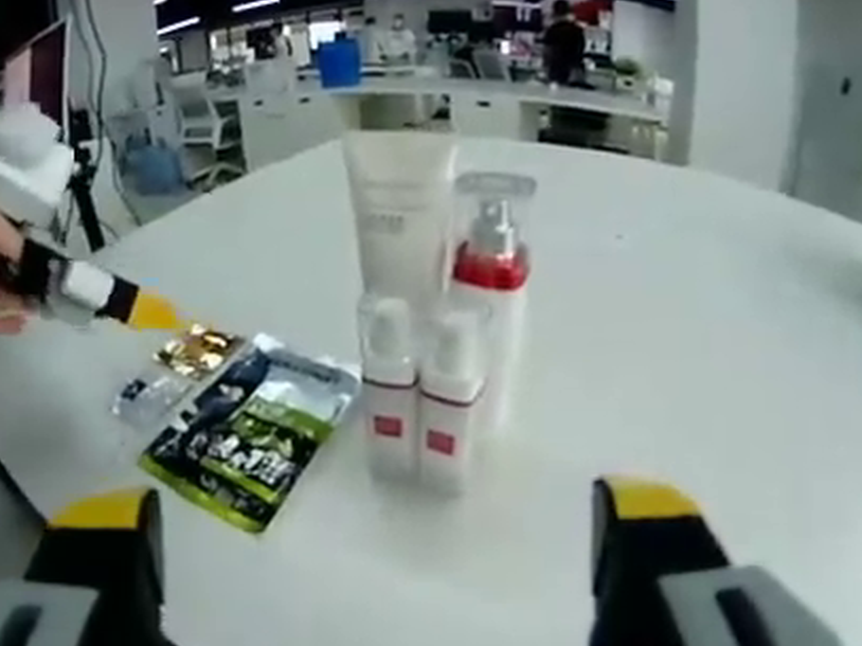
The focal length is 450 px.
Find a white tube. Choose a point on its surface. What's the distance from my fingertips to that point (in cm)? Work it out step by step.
Where the fingertips would meet: pixel (412, 472), depth ≈ 12.8 cm
White tube: pixel (401, 172), depth ≈ 21.6 cm
Forward = object depth - fingertip depth = 21.6 - 12.8 = 8.8 cm
Right of the fingertips ≈ 0.2 cm
Down from the fingertips ≈ -11.4 cm
Total distance = √(forward² + right² + down²) = √(8.8² + 0.2² + (-11.4)²) = 14.4 cm
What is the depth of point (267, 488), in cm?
24.5
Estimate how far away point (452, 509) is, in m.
0.23
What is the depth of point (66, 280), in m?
0.22
